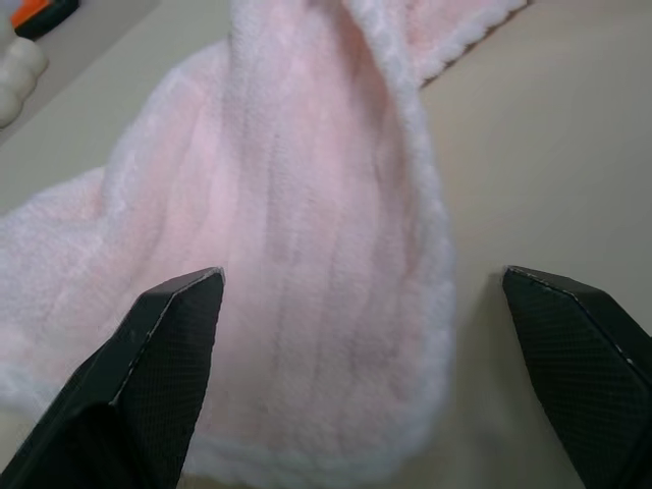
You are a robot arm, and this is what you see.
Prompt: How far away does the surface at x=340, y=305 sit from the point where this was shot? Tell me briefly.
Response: Close to 10.1 cm.

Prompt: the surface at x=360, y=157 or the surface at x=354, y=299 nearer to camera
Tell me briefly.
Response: That would be the surface at x=354, y=299.

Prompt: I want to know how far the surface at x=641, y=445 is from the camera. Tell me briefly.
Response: Maybe 5.8 cm.

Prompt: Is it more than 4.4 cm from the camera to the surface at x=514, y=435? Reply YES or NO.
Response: YES

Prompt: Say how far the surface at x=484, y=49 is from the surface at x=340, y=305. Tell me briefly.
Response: 10.9 cm

